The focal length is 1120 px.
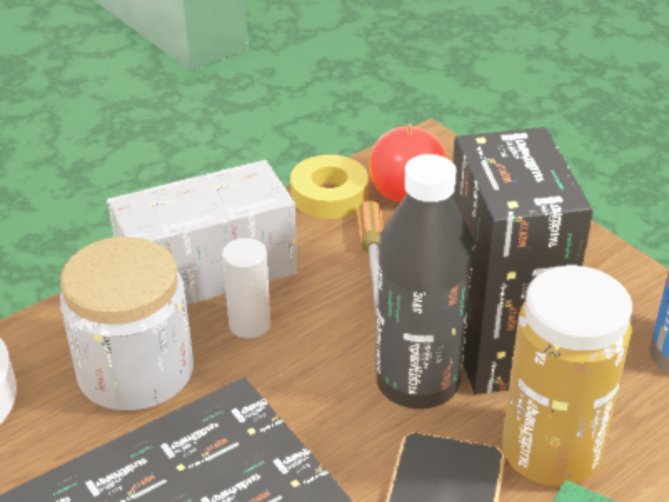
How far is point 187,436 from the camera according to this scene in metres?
0.731

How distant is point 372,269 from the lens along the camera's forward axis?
0.871 meters

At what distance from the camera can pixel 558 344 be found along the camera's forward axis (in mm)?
643

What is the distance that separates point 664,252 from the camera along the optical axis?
6.024 ft

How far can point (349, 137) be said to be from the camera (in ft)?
6.889

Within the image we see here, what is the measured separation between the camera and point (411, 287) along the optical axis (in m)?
0.705

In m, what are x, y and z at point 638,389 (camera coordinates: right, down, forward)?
(0.216, 0.099, 0.788)

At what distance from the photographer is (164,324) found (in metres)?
0.737

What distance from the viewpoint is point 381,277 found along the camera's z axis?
72.5 cm

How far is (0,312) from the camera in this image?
1.737 metres

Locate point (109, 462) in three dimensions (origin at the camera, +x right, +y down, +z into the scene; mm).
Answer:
(-143, 135, 714)
